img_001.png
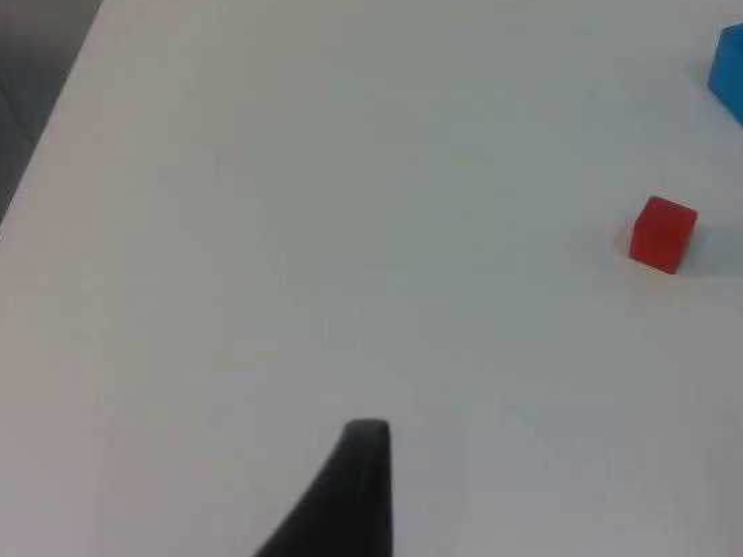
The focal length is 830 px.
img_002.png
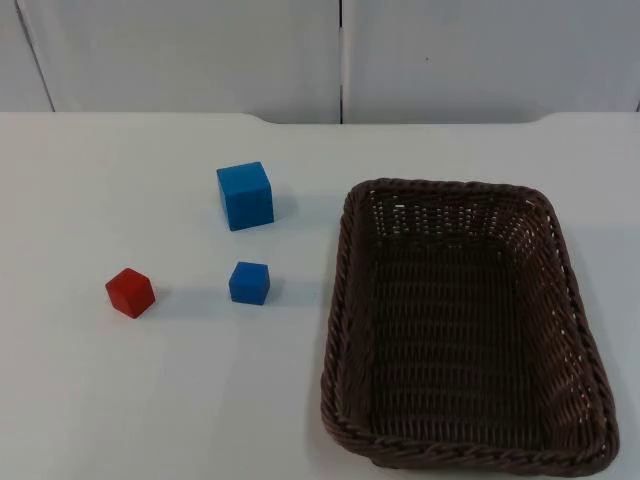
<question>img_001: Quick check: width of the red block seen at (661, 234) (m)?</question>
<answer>0.032 m</answer>
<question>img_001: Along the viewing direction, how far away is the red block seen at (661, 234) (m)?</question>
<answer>0.475 m</answer>
